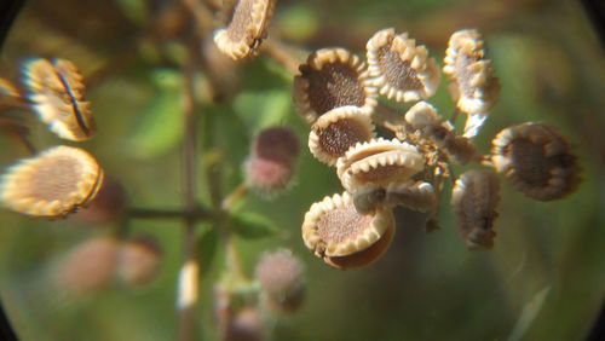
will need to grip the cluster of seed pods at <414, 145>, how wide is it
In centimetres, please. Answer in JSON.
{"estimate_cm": 1.8}
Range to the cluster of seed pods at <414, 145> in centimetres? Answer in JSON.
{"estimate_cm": 5.3}
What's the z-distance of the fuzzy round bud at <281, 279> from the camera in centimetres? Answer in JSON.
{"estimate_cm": 6.3}
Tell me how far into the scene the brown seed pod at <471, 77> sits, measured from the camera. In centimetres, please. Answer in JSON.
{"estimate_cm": 5.4}
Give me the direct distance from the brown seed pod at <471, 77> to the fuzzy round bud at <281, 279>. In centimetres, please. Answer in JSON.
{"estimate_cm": 2.1}
